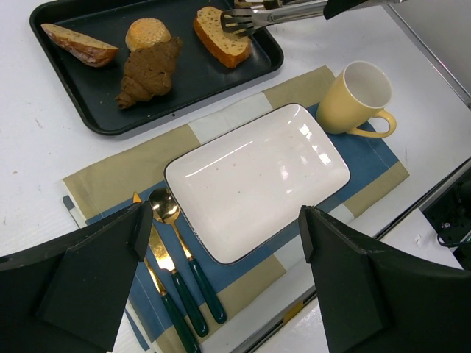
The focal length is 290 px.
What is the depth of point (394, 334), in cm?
6.8
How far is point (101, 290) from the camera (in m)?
0.103
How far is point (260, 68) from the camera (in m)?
0.503
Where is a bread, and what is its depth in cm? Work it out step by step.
Location: (231, 49)
Endpoints: (197, 14), (244, 59)
Size in the image = √((244 - 197)² + (59 - 14)²) = 65 px
Actual size ≈ 10.9 cm
Depth = focal length · actual size / size in the image = 290 · 10.9 / 65 = 48.6 cm
